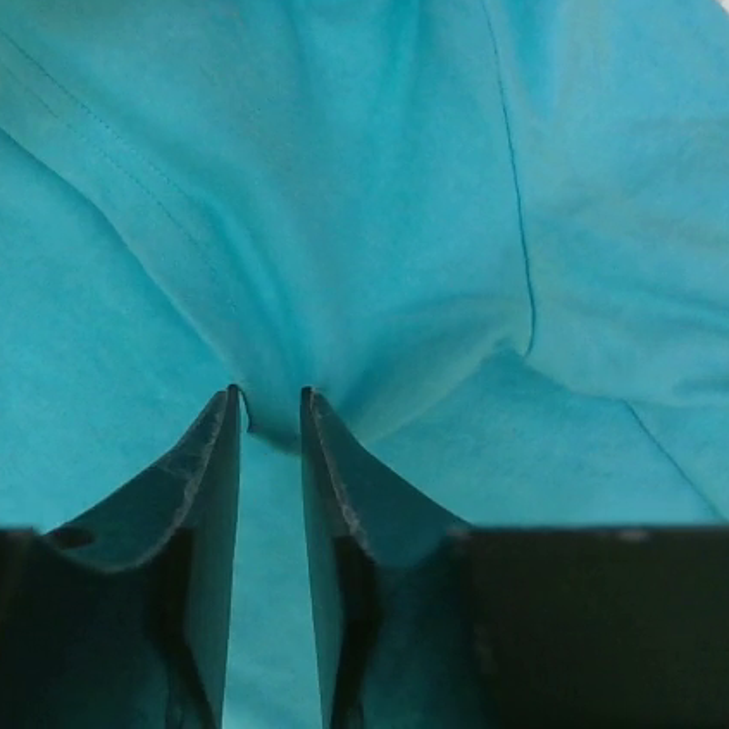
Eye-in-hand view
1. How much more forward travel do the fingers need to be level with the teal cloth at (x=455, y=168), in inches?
2.6
